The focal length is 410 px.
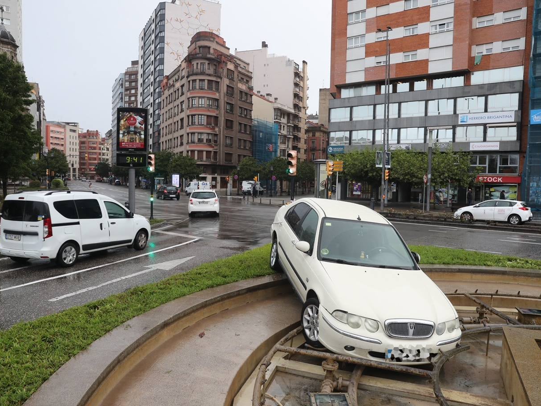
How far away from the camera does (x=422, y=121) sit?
44.0 metres

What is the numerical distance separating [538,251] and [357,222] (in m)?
9.99

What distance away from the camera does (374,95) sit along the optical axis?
47356 mm

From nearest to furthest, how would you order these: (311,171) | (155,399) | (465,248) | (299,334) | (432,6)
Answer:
(155,399)
(299,334)
(465,248)
(432,6)
(311,171)

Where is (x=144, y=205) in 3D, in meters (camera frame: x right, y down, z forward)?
(-10.20, 0.20, 33.43)

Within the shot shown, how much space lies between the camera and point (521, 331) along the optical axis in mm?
4657

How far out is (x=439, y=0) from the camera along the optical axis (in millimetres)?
43344

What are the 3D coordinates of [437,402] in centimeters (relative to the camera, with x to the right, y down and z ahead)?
(166, 198, 402)

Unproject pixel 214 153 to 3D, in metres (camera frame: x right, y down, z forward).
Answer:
(-10.33, -9.13, 75.38)

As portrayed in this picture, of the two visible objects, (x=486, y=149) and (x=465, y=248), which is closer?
(x=465, y=248)

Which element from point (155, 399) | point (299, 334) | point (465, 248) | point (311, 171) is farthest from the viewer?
point (311, 171)

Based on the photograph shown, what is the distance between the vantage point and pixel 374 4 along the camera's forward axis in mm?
47636

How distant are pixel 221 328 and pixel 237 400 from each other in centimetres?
159

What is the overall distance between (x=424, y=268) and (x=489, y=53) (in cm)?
4119

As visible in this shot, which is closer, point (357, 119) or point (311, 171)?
point (357, 119)

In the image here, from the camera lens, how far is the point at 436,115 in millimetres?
43134

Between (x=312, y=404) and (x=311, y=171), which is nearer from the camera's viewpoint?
(x=312, y=404)

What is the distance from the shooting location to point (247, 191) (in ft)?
198

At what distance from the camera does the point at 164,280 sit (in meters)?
7.25

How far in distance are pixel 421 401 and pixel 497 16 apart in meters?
47.4

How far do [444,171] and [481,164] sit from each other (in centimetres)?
994

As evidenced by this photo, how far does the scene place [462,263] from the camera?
9.08 metres

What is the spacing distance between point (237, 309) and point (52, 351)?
2.83m
